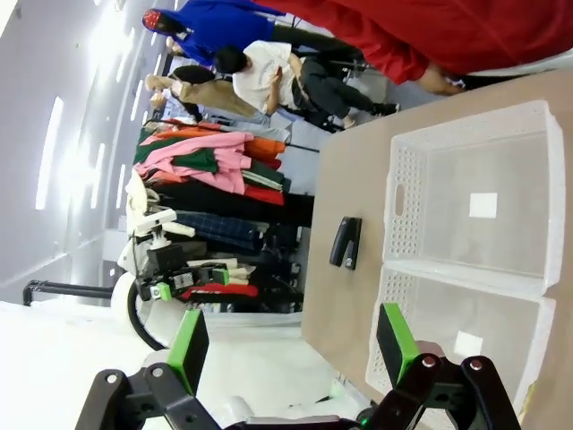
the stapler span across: 6 cm
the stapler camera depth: 70 cm
